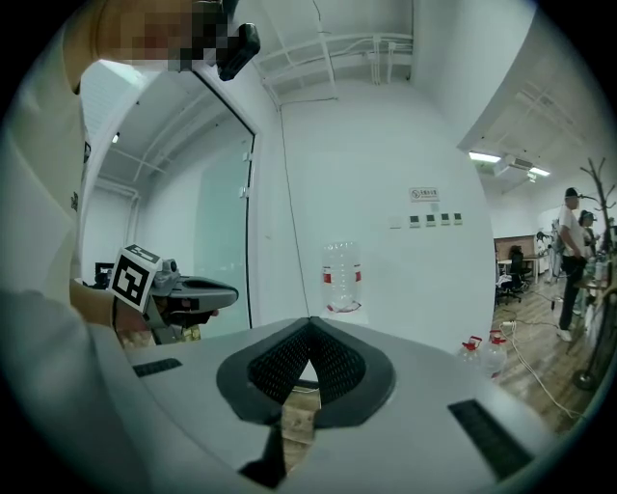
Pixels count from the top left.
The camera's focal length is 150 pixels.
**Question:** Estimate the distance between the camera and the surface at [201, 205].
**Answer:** 51.5 inches

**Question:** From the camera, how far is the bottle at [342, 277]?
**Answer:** 33.3 inches

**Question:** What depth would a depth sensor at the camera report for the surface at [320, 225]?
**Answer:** 45.4 inches

